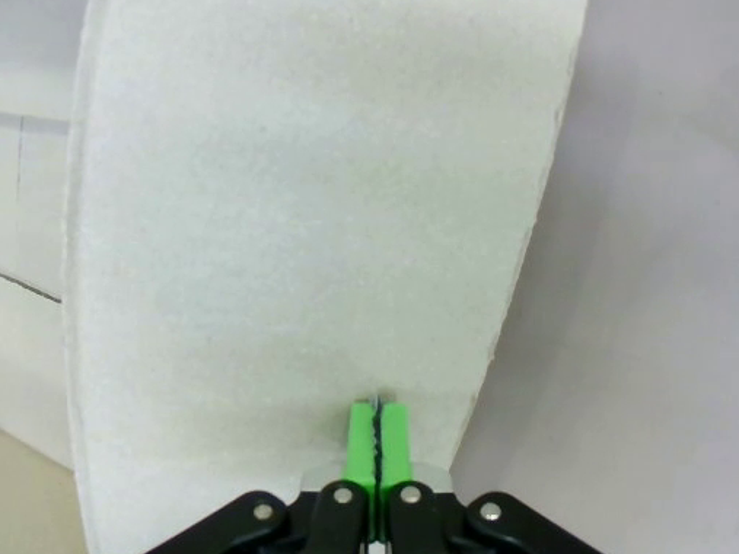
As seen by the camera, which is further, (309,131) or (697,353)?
(697,353)

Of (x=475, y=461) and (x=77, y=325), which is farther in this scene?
(x=475, y=461)

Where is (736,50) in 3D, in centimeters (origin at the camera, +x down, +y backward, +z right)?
(-9.1, -15.7, 14.8)

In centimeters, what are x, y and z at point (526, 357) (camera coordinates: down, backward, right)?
(3.4, -20.9, 6.6)

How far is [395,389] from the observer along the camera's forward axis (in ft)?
0.457

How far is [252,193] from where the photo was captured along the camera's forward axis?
0.114m

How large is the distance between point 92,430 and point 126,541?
48 mm

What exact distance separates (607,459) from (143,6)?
24.7cm

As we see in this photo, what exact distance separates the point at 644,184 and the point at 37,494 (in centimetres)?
36.5

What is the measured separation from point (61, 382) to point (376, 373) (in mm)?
221

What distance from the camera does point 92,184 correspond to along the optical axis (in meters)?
0.109

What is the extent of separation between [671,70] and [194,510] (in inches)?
9.06

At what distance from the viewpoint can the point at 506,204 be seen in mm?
124

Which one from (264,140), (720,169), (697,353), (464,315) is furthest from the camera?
(697,353)

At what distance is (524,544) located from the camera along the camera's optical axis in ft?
0.278

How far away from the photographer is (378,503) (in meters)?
0.106

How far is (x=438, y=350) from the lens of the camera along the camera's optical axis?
0.448 ft

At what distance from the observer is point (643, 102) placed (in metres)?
0.173

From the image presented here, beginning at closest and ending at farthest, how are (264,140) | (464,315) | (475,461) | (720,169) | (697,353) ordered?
(264,140) < (464,315) < (720,169) < (697,353) < (475,461)

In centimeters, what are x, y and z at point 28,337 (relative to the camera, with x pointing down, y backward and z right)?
(3.4, -25.7, -19.9)

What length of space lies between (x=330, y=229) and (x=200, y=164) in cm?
3.3

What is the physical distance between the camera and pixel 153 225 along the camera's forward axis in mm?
113

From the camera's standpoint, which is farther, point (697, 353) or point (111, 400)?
point (697, 353)
